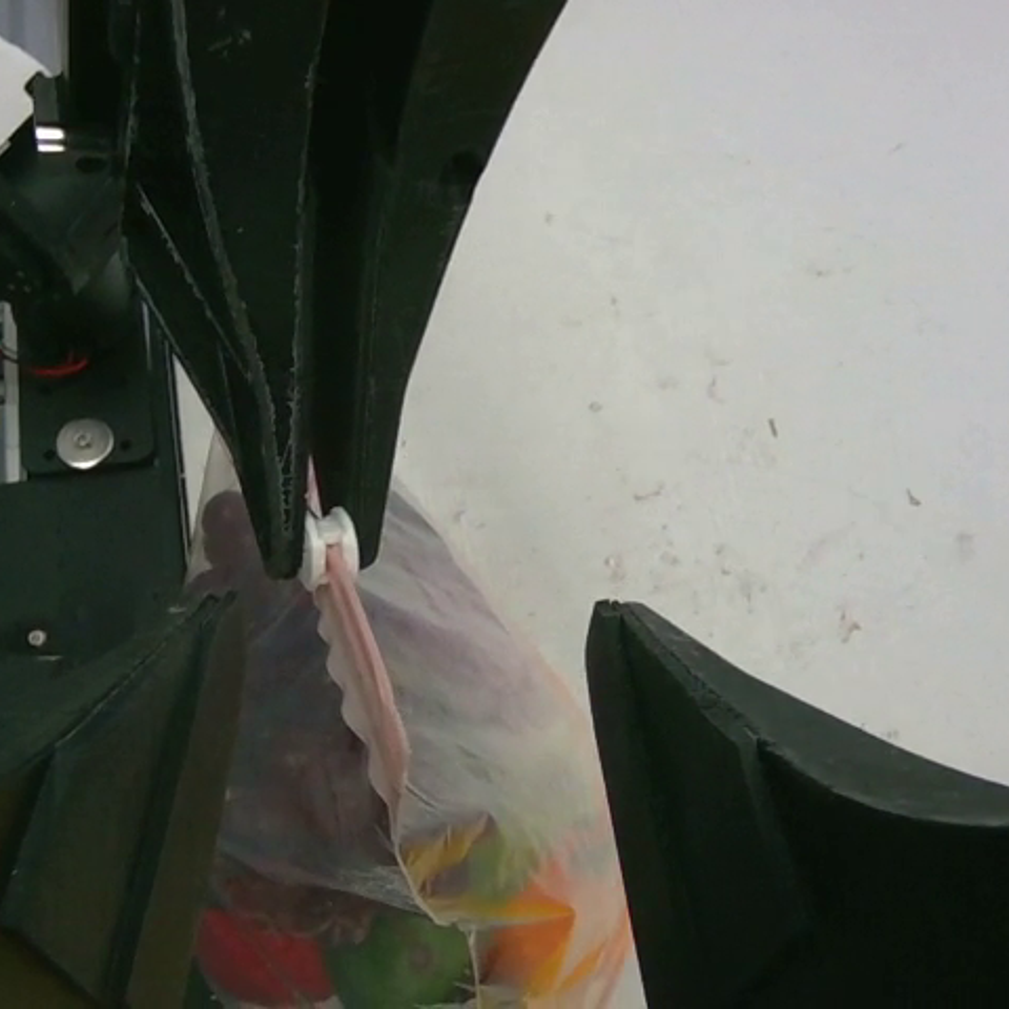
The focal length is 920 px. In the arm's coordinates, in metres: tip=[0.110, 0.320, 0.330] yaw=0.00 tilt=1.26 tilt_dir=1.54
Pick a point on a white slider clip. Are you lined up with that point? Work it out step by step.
White slider clip: at (331, 530)
Where the gripper would land if it went straight down: (363, 792)
Gap right in the image ≈ -0.014 m
Gap up in the image ≈ 0.021 m
Image right, in the arm's axes = (cos(yaw), sin(yaw)) = (cos(0.00), sin(0.00)) = (1.000, 0.000)
Image up, in the arm's axes = (-sin(yaw), cos(yaw)) = (0.000, 1.000)
Move = gap right × image right + gap up × image up = -0.014 × (1.000, 0.000) + 0.021 × (0.000, 1.000) = (-0.014, 0.021) m
Goal = tip + move = (0.110, 0.320) + (-0.014, 0.021) = (0.096, 0.341) m
Distance to move = √((-0.014)² + 0.021²) = 0.025 m
Lined up (within 0.02 m)? 0.025 ≥ 0.02, so no
